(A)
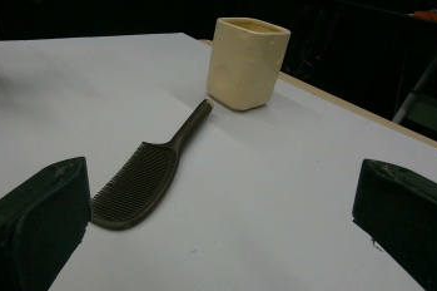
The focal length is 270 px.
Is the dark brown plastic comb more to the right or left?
left
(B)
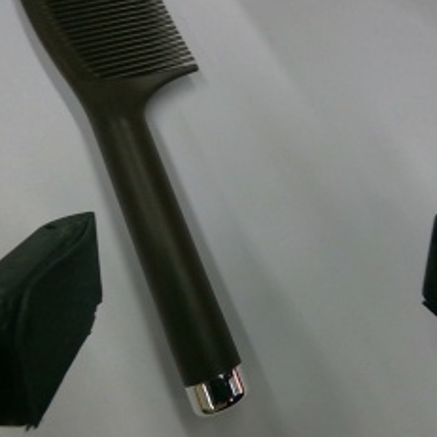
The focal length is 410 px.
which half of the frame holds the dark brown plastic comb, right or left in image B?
left
